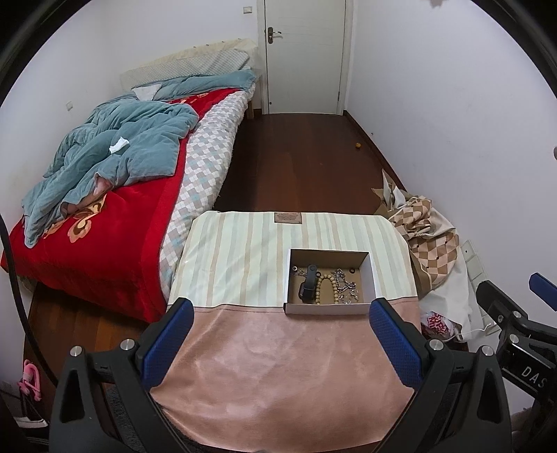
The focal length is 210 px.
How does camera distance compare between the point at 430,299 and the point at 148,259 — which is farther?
the point at 430,299

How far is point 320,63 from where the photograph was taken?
1668 mm

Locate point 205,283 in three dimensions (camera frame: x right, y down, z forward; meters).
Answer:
(-0.176, 0.110, 0.472)

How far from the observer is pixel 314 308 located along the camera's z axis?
1.277ft

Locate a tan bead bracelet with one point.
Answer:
[327,287]

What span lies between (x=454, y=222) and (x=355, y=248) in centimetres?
73.1

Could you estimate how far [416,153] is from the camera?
1.059m

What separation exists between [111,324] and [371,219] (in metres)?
1.277

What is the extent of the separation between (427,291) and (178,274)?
0.928 meters

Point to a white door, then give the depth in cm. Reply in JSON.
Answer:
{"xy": [304, 56], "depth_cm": 160.2}

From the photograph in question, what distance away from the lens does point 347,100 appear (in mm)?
2000

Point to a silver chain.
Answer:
[346, 287]

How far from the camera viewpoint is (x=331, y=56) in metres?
1.586

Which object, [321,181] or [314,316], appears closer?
[314,316]

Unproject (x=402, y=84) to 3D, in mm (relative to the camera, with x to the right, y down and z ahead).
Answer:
(817, -1012, 971)

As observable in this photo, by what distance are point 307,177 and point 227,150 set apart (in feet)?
2.361

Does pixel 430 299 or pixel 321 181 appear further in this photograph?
pixel 321 181

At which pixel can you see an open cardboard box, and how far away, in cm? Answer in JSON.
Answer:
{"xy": [367, 268], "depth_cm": 43.5}

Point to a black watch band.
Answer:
(307, 284)

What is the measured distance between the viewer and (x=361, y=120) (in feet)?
5.835

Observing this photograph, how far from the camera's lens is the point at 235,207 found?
126.2 cm

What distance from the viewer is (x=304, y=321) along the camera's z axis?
42.2 cm
